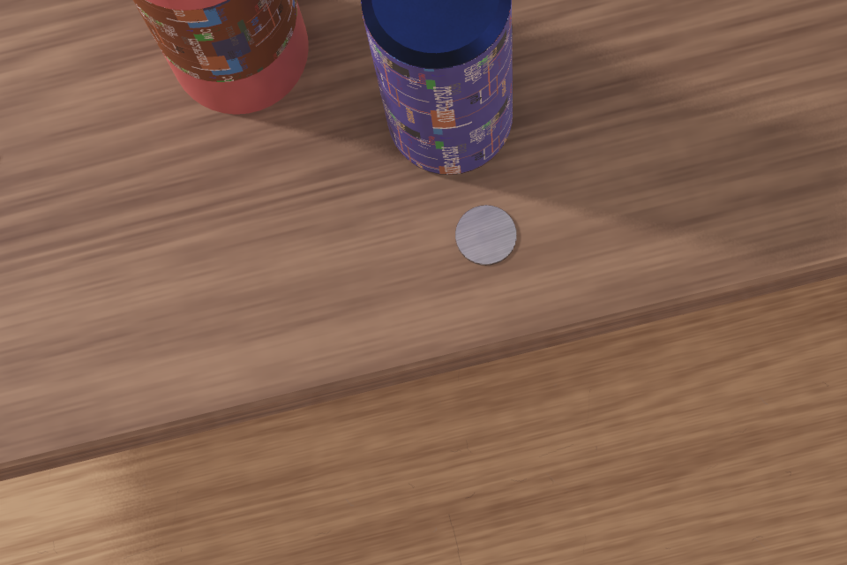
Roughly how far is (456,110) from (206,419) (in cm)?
17.2

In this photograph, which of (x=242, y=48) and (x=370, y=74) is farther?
(x=370, y=74)

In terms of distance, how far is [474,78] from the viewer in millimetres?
613

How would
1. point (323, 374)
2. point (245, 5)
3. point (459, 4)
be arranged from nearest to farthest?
point (459, 4), point (245, 5), point (323, 374)

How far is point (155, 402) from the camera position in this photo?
2.313ft

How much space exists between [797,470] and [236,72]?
31.56 inches

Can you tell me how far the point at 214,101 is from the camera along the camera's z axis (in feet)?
2.36

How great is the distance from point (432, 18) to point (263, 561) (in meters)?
0.84

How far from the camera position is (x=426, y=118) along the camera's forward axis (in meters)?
0.65

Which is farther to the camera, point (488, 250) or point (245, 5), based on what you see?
point (488, 250)

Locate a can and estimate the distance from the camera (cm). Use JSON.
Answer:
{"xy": [444, 78], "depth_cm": 60.4}

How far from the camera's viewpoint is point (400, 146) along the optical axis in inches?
27.98

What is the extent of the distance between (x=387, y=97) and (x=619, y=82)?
4.77 inches

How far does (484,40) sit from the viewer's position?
593 mm

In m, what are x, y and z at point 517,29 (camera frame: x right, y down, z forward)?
(0.040, -0.109, 0.734)

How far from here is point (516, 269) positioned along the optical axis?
27.94 inches

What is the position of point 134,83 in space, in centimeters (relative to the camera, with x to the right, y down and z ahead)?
(-12.5, -8.6, 73.8)

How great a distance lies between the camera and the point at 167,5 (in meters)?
0.62
